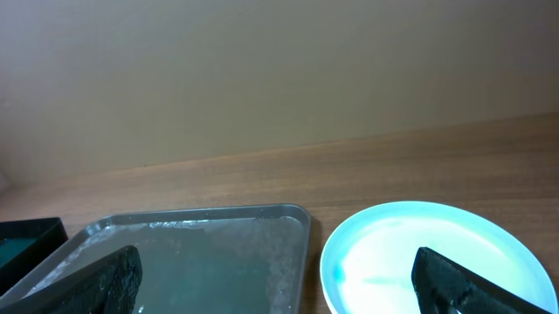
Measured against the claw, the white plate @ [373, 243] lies right.
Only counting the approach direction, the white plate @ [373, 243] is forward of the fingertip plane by 0.178 metres.
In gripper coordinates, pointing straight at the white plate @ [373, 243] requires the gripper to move down.
